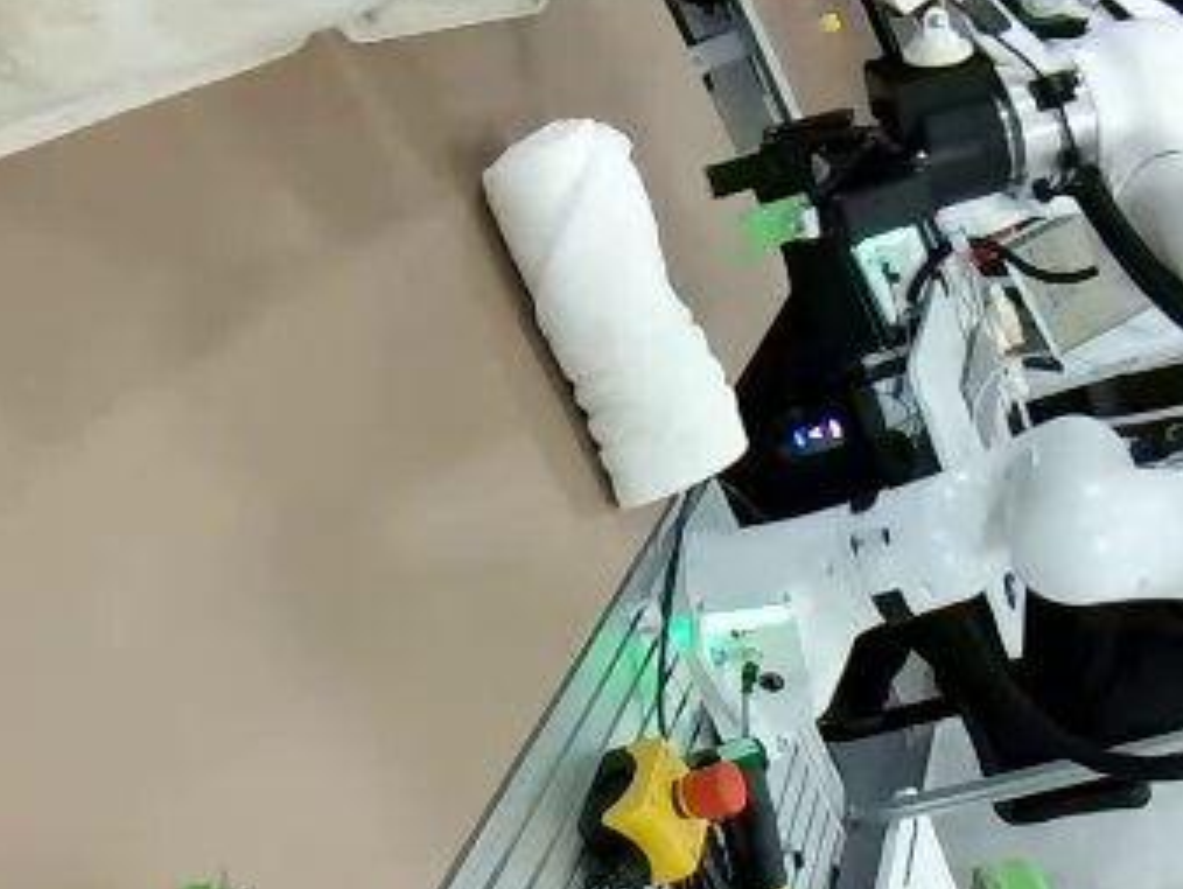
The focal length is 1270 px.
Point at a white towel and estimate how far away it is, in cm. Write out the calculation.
Location: (614, 351)
Endpoints: (540, 132), (688, 484)
Size in pixels = sqrt((688 - 540)^2 + (484 - 132)^2) = 382 px
Real size: about 20.5 cm
Distance from the camera = focal length * real size / size in pixels = 1270 * 20.5 / 382 = 68.2 cm
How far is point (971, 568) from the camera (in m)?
1.009
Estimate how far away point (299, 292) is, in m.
0.511
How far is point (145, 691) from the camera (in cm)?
38.8
